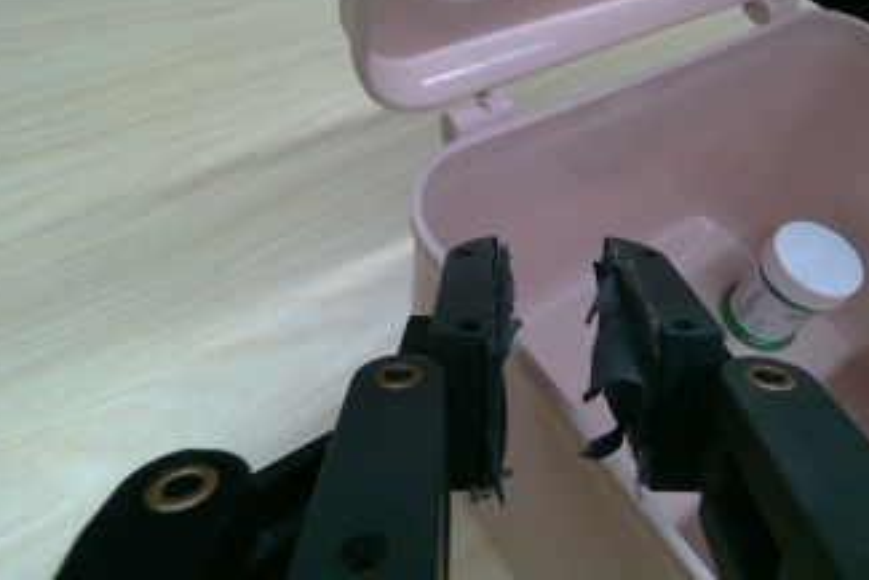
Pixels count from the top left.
Prompt: where is the small white-capped bottle at pixel 808,276 relative to the white latch at pixel 487,108 in camera left/right, up/down, forward/back terms?
(1) 13.4 cm left, then 4.9 cm up, then 8.7 cm forward
(2) 13.4 cm left, then 4.9 cm down, then 8.7 cm forward
(3) 13.4 cm right, then 4.9 cm down, then 8.7 cm forward
(4) 13.4 cm right, then 4.9 cm up, then 8.7 cm forward
Response: 3

Prompt: The small white-capped bottle narrower than 2 cm?
(1) No
(2) Yes
Response: 1

Prompt: If the robot picked up the box at pixel 803,124, which horizontal direction would it need to carry it to reach the lid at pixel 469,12?
(1) left
(2) right
Response: 1

Prompt: The lid doesn't move, so does the small white-capped bottle have to travel farther from the camera or closer to the camera to get to it?
(1) closer
(2) farther
Response: 1

